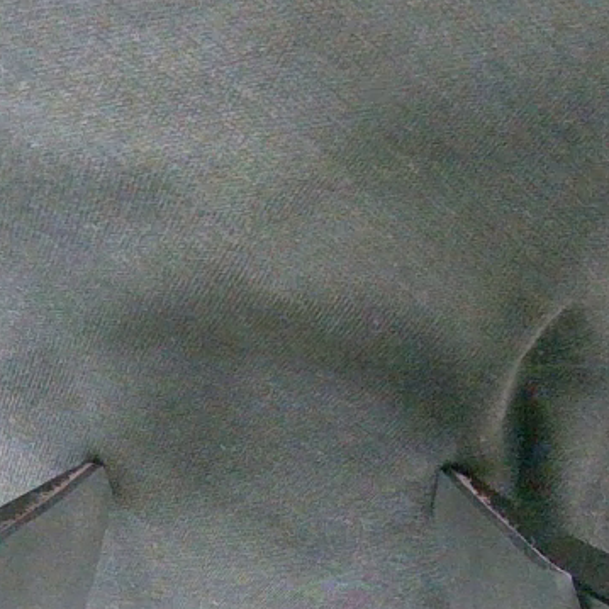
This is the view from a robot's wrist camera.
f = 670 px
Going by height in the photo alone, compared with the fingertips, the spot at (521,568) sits lower.
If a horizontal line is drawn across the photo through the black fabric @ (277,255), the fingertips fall below it.
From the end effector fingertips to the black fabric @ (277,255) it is 54 mm.
